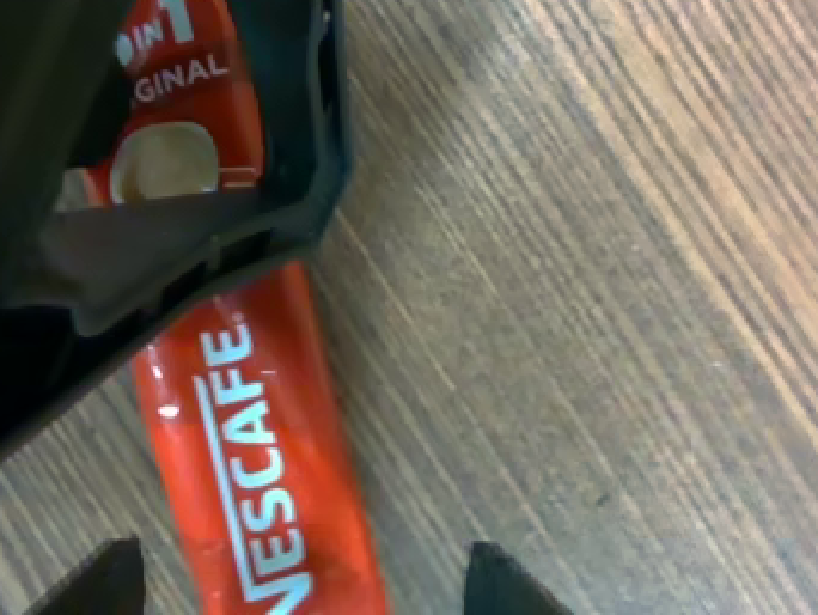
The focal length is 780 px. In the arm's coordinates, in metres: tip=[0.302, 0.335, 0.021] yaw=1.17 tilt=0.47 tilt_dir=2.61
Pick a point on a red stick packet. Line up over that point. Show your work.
Red stick packet: at (230, 374)
Going straight down, the gripper lands at: (290, 511)
Offset right in the image ≈ -0.009 m
Offset up in the image ≈ 0.021 m
Image right, in the arm's axes = (cos(yaw), sin(yaw)) = (cos(1.17), sin(1.17)) = (0.390, 0.921)
Image up, in the arm's axes = (-sin(yaw), cos(yaw)) = (-0.921, 0.390)
Move = offset right * image right + offset up * image up = -0.009 * (0.390, 0.921) + 0.021 * (-0.921, 0.390) = (-0.023, 0.000) m
New position = tip + move = (0.302, 0.335) + (-0.023, 0.000) = (0.279, 0.335) m
Distance to move = sqrt((-0.023)^2 + 0.000^2) = 0.023 m
Lined up before the move (within 0.02 m)? 0.023 >= 0.02, so no
